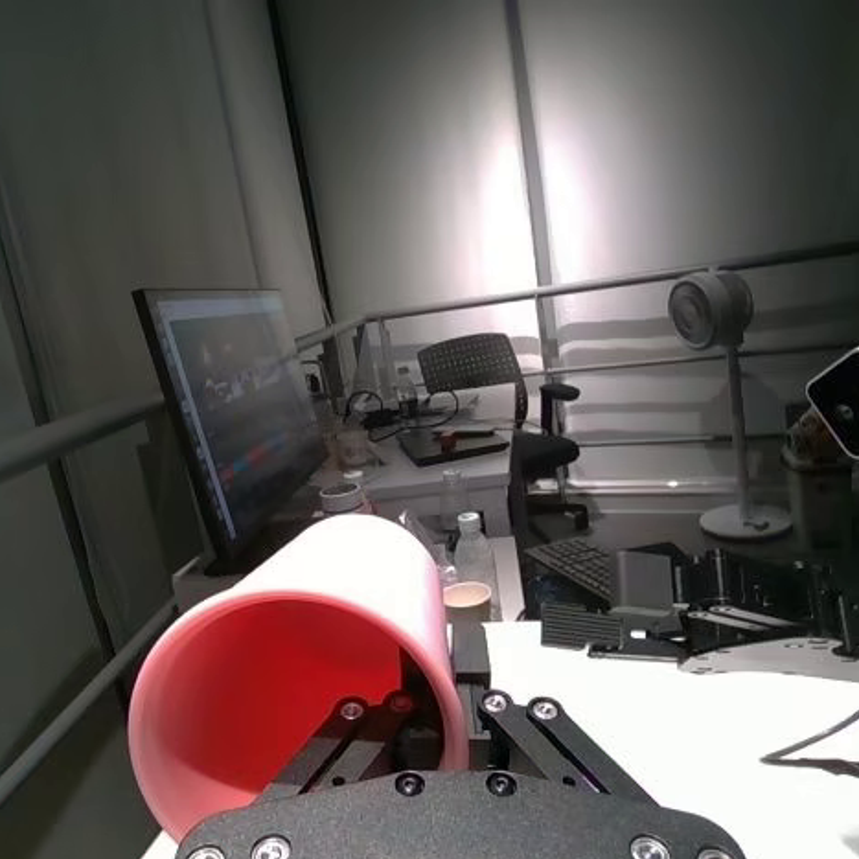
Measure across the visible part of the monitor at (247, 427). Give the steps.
Actual span ≈ 35.6 cm
Opposite edges: (205, 292), (273, 511)
Span in the image = √((273 - 205)² + (511 - 292)²) = 229 px
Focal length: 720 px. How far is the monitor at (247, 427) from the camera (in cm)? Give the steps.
Depth = focal length × actual span / span in the image = 720 × 35.6 / 229 = 111.9 cm
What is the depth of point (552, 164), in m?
2.742
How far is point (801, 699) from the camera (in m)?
0.520
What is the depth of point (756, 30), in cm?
245.0
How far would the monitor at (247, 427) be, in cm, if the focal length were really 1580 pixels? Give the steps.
Depth = focal length × actual span / span in the image = 1580 × 35.6 / 229 = 245.6 cm
